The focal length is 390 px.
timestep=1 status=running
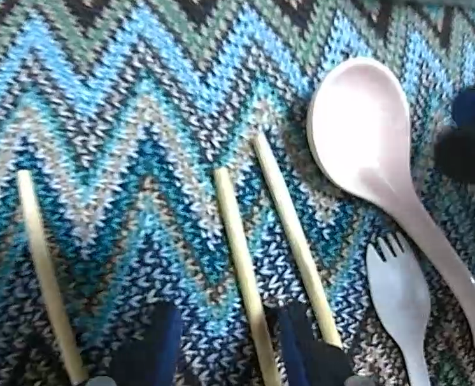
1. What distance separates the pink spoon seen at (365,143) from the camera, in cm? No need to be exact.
14
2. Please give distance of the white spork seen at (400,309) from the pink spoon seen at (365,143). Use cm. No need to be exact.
7
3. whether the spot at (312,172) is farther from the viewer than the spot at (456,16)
no
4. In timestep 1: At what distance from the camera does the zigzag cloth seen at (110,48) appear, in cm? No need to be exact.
14
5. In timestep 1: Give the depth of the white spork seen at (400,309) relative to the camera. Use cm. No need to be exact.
14
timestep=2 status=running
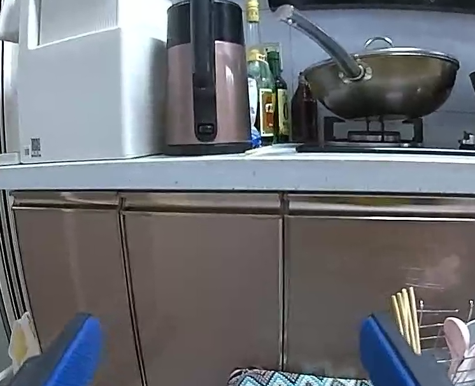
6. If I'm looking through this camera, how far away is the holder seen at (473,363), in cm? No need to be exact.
37
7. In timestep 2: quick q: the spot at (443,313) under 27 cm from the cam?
no
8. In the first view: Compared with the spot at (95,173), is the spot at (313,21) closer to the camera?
no
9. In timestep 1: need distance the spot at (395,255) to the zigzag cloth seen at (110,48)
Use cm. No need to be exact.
14
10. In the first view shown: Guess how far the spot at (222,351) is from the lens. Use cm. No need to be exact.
13
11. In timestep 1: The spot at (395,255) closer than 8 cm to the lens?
no
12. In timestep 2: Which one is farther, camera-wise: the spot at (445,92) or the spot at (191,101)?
spot at (445,92)
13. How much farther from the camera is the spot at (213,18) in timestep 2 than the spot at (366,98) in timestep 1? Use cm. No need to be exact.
44
